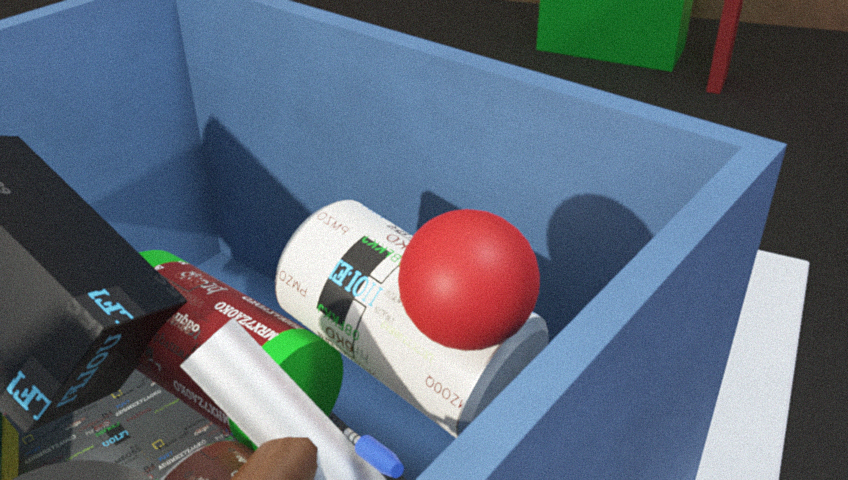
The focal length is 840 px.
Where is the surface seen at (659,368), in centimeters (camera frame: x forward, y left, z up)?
(30.9, -8.7, -4.7)

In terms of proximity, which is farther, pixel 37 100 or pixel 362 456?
pixel 37 100

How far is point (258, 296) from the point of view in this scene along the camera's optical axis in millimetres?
613

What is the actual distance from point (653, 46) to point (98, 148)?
7.851 ft

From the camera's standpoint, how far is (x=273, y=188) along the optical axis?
57.3 cm

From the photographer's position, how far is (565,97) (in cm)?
38.8

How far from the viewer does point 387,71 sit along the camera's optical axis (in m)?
0.453

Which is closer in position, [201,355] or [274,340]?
[201,355]

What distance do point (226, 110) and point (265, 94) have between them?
4.8 cm

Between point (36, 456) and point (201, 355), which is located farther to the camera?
point (36, 456)

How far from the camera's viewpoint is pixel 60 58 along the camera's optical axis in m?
0.495

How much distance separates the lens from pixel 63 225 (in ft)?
1.316

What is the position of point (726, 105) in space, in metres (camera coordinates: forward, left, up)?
(2.488, -0.899, 0.400)

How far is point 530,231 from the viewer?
441 mm

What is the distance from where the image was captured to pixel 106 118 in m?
0.534

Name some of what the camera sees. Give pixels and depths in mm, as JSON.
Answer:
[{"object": "can", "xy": [372, 322], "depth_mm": 372}, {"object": "ball", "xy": [468, 280], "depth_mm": 308}]

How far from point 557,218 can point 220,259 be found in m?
0.321

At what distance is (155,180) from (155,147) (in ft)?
0.080
